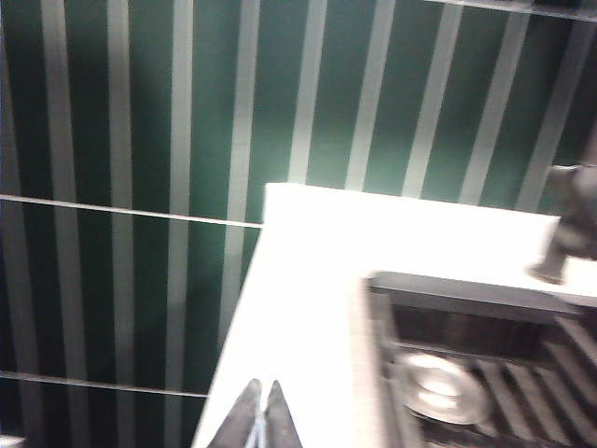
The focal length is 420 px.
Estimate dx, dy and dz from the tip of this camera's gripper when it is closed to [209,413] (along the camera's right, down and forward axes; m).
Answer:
(-0.051, 0.080, 0.171)

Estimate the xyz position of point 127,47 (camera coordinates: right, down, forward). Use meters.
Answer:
(-0.215, -0.214, 0.511)

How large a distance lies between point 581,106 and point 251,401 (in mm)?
590

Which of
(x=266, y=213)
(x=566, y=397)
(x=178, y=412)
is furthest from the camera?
(x=178, y=412)

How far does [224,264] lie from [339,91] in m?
0.283

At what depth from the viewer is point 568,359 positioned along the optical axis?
1.372ft

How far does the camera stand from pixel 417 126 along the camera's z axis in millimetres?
538

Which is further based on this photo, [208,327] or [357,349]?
[208,327]

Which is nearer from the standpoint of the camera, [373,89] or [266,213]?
[373,89]

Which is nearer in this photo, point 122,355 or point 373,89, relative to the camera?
point 373,89

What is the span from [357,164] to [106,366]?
49.3 cm

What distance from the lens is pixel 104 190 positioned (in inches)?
22.46

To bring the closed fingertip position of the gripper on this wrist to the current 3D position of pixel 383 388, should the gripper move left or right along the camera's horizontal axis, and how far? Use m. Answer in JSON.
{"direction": "right", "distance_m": 0.067}

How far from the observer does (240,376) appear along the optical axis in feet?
0.977

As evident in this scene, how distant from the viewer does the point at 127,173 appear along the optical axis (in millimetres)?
562

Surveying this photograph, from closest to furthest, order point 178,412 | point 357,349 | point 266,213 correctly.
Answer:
point 357,349 → point 266,213 → point 178,412

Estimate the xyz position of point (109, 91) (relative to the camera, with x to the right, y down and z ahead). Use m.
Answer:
(-0.244, -0.166, 0.528)

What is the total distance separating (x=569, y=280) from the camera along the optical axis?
524mm

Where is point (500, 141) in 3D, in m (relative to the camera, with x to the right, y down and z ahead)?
(0.247, -0.106, 0.541)

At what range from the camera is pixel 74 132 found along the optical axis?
545 mm

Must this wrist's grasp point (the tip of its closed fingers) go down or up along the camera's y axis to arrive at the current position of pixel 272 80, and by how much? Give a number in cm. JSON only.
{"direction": "up", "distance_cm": 21.6}

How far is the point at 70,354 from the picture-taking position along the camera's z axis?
2.145ft

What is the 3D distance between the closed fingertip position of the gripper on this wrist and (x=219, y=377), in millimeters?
218

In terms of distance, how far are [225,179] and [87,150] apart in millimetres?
180

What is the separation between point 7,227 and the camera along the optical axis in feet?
1.928

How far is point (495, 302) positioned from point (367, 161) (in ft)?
0.761

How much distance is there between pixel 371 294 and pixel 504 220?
0.823 feet
